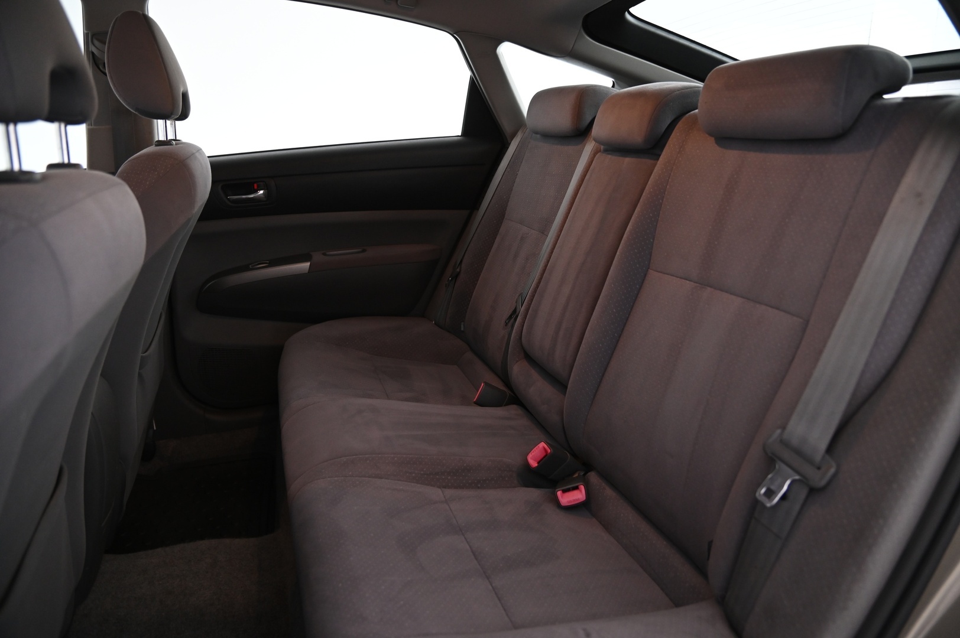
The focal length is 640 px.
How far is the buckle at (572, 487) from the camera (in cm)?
100.5
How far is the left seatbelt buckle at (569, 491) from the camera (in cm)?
100.5
